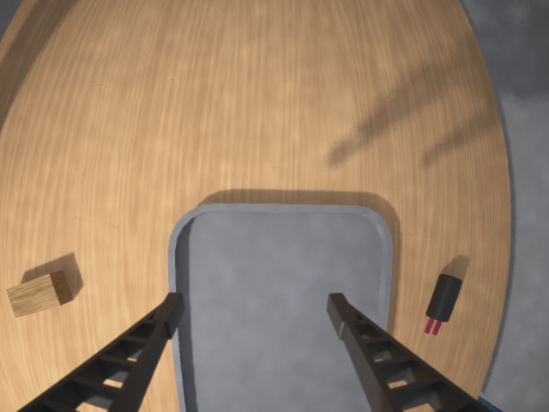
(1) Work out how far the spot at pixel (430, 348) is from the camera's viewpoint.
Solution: 22.0 centimetres
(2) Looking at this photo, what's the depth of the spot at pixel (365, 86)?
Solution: 22.8 centimetres
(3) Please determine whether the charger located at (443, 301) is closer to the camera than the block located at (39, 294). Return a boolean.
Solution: False
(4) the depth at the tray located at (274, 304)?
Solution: 20.0 centimetres
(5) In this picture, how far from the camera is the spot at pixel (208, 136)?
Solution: 20.5 centimetres
